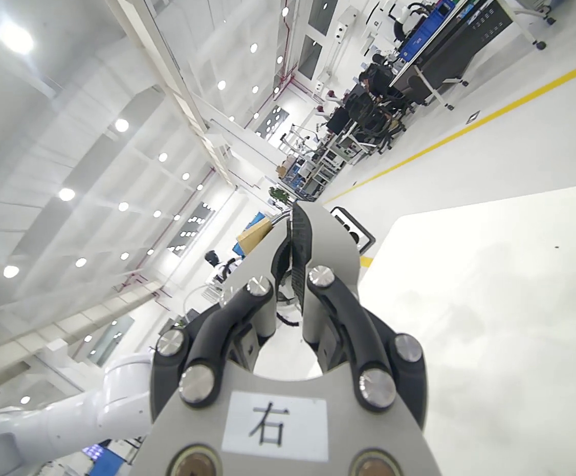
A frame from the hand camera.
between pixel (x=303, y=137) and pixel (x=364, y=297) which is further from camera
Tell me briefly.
That's pixel (x=303, y=137).
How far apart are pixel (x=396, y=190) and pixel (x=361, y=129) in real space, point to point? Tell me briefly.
6 ft or so.
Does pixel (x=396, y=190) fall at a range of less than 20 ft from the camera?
Yes
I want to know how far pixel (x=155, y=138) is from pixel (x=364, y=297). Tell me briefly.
roughly 16 ft
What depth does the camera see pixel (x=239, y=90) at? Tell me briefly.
Roughly 18 ft.
